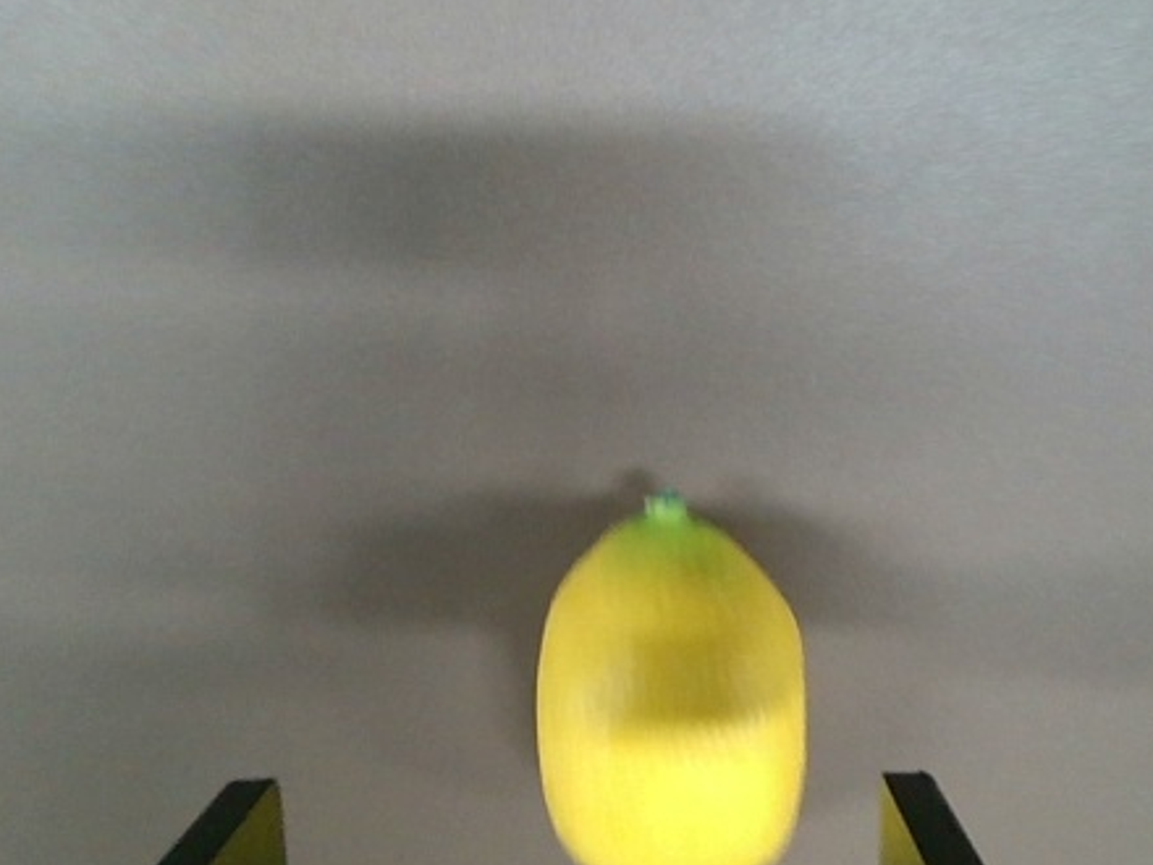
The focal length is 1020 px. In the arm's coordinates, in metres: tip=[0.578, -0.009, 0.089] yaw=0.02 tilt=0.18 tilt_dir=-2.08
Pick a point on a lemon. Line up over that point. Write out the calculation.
Lemon: at (672, 701)
Where the gripper would land: (612, 669)
Offset right in the picture ≈ 0.012 m
Offset up in the picture ≈ -0.005 m
Picture right, in the arm's axes = (cos(yaw), sin(yaw)) = (cos(0.02), sin(0.02)) = (1.000, 0.020)
Picture up, in the arm's axes = (-sin(yaw), cos(yaw)) = (-0.020, 1.000)
Move = offset right × picture right + offset up × picture up = 0.012 × (1.000, 0.020) + (-0.005) × (-0.020, 1.000) = (0.012, -0.005) m
New position = tip + move = (0.578, -0.009) + (0.012, -0.005) = (0.590, -0.014) m
Length of the move = √(0.012² + (-0.005)²) = 0.013 m
Lined up before moving (within 0.02 m)? 0.013 < 0.02, so yes
